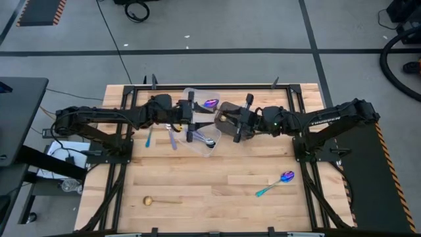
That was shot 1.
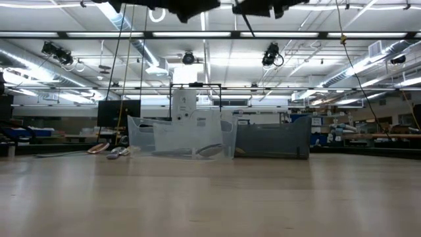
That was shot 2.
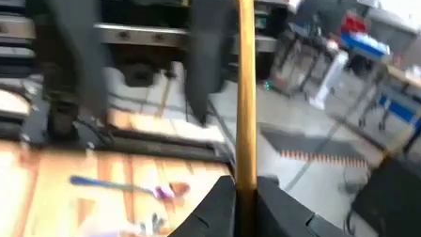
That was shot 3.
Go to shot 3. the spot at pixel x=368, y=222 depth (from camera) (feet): 7.0
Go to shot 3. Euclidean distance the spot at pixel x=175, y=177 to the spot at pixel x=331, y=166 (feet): 8.6
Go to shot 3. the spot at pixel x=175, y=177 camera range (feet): 2.0
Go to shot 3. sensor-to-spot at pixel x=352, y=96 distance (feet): 15.5
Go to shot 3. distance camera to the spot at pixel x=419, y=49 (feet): 13.6
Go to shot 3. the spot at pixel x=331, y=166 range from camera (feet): 9.5
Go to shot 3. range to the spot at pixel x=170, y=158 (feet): 2.2
